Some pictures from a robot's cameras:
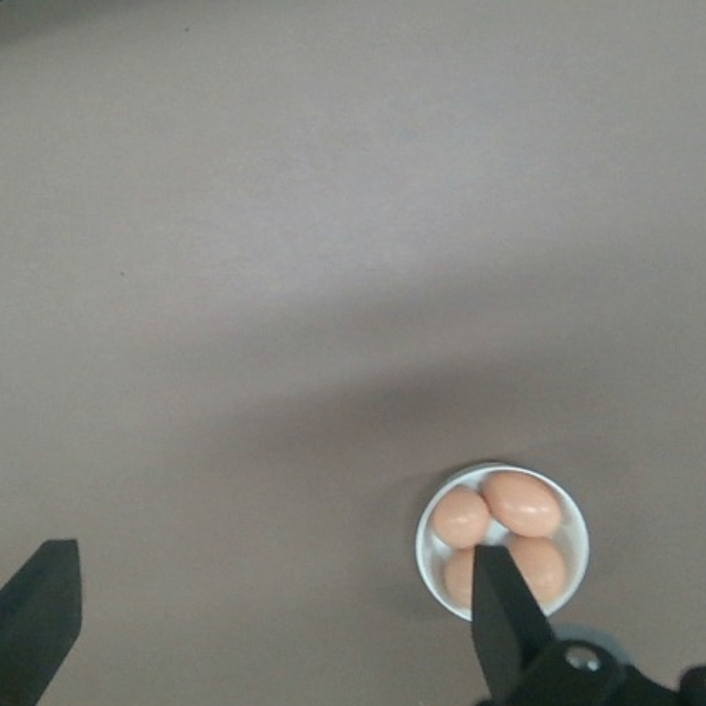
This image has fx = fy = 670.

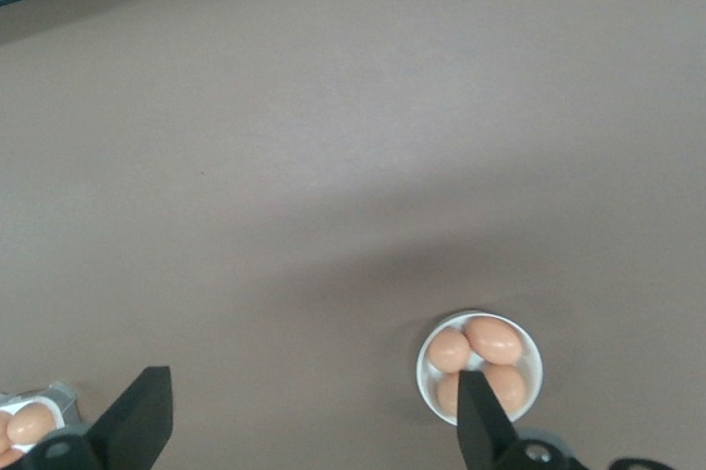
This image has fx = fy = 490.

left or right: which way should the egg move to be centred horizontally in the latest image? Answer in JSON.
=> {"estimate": "left"}
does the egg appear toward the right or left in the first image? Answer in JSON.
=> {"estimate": "right"}
